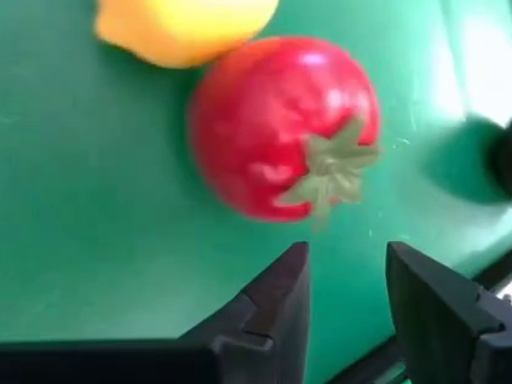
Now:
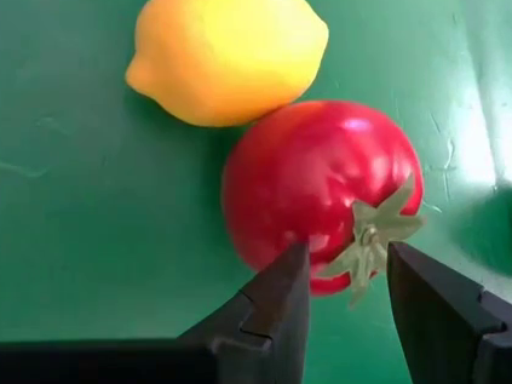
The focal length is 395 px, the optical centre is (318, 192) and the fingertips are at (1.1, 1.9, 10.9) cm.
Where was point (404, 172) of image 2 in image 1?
[359, 104]
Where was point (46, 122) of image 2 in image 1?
[17, 70]
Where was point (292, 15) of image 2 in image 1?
out of view
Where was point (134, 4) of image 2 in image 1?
out of view
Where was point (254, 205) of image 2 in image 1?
[219, 143]
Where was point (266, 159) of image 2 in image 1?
[227, 97]
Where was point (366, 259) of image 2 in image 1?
[326, 188]
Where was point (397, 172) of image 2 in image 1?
[352, 104]
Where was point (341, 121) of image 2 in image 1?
[297, 57]
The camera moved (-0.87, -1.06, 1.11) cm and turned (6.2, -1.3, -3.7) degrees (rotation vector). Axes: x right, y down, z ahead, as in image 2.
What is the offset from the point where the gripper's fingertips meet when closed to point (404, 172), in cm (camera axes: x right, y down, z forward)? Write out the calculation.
Match in image 1: (359, 104)
Lens distortion: small
With the camera's turn undone = (359, 104) rotated by (-6.2, 1.3, 3.7) degrees = (371, 151)
Parallax in x = 371 − 404 = -33 px
Pixels from centre = 371 − 318 = 53 px
Depth = (focal length × move right − pixels from centre × move ahead) ÷ parallax = (395 × (-0.87) − 53 × 1.11) ÷ (-33) = (-343.65 − 58.83) ÷ (-33) = -402.48 ÷ (-33) = 12.2 cm
Right of the camera = (x − centre x) × depth ÷ focal length = (404 − 318) × 12.2 ÷ 395 = 2.7 cm
Down from the camera = (y − centre y) × depth ÷ focal length = (172 − 192) × 12.2 ÷ 395 = -0.6 cm
From the fingertips = (right, down, depth) − fingertips = (2.7, -0.6, 12.2) − (1.1, 1.9, 10.9) = (1.6, -2.5, 1.3) cm
Between the fingers? no
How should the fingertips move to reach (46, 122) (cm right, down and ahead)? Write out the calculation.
Match in image 1: (17, 70)
Lens distortion: small, but the point shifts too little to triangulate reliably
Depth by eye ≈ 13.1 cm
Right of the camera = (x − centre x) × depth ÷ focal length = (46 − 318) × 13.1 ÷ 395 = -9.0 cm
Down from the camera = (y − centre y) × depth ÷ focal length = (122 − 192) × 13.1 ÷ 395 = -2.3 cm
From the fingertips = (right, down, depth) − fingertips = (-9.0, -2.3, 13.1) − (1.1, 1.9, 10.9) = (-10.1, -4.2, 2.2) cm
Between the fingers? no
